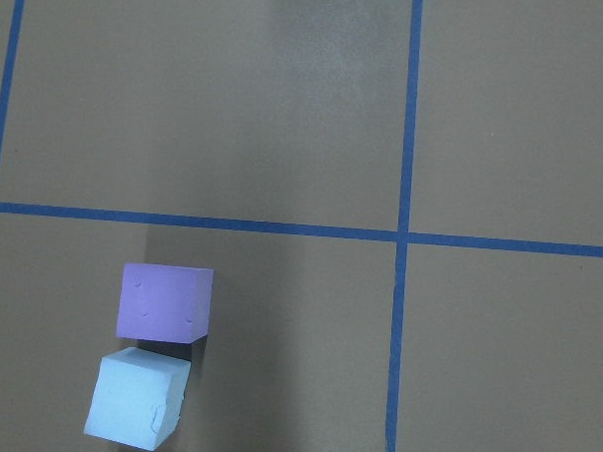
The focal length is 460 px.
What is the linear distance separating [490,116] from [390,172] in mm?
108

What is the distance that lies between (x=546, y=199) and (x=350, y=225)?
0.181 m

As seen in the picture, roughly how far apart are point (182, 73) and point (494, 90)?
0.300 m

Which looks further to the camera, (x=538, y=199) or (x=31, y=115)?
(x=31, y=115)

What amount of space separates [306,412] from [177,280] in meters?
0.169

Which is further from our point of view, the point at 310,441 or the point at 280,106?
the point at 280,106

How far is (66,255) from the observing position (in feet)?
1.440

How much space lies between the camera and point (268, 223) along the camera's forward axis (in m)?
0.434

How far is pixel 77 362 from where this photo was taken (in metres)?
0.429

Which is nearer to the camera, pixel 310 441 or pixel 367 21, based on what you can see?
pixel 310 441

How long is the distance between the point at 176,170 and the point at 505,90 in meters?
0.322

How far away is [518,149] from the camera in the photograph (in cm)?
42.9

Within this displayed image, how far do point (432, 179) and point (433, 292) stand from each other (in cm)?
10.5

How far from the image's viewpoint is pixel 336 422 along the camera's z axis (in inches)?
16.28

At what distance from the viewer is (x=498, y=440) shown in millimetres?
406

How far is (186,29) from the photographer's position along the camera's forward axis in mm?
455

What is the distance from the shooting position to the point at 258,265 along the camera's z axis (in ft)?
1.412

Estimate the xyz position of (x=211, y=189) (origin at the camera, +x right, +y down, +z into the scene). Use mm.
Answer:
(-86, -35, 439)

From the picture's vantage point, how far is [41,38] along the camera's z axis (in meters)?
0.460

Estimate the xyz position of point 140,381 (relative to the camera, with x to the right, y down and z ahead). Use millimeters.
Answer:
(-128, 123, 364)

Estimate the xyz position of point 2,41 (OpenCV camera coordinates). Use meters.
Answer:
(-0.301, -0.186, 0.462)
